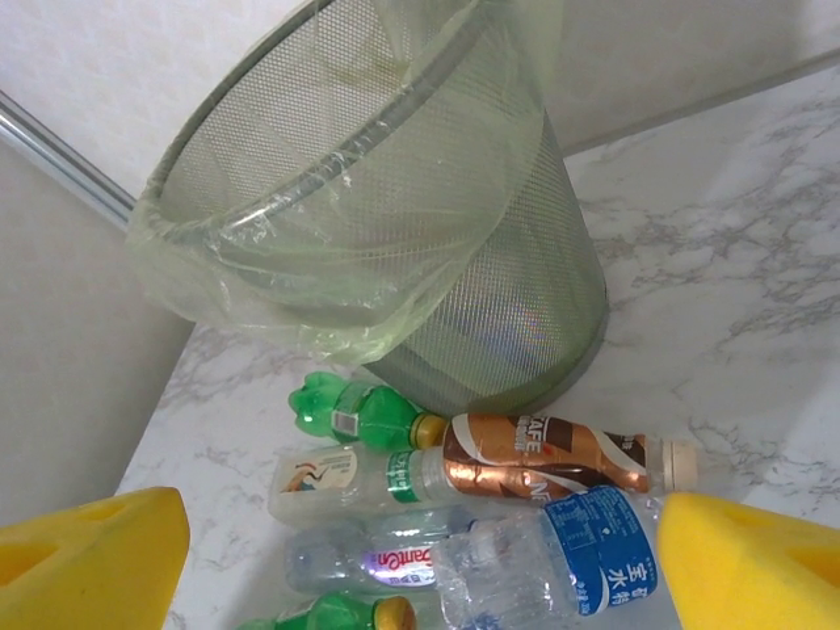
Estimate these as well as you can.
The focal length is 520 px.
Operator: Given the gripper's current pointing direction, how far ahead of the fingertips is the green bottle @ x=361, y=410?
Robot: 302 mm
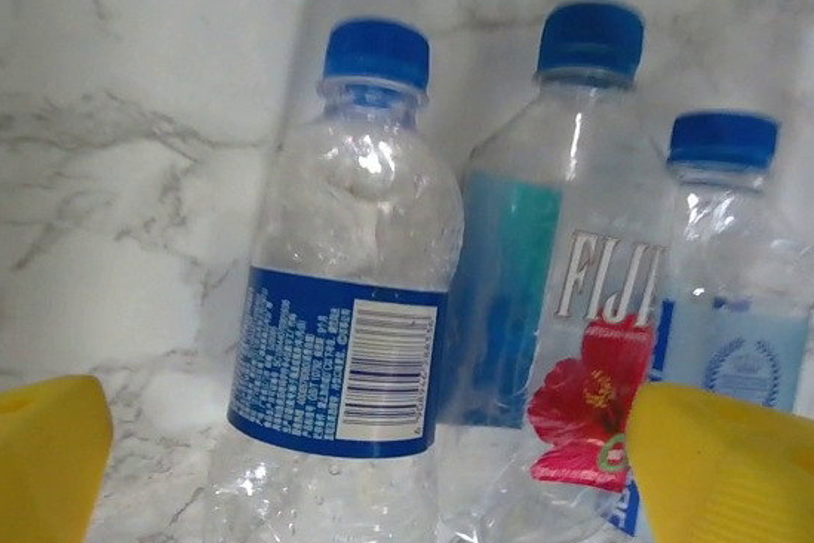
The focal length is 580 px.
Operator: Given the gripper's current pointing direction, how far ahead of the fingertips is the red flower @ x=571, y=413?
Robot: 47 mm
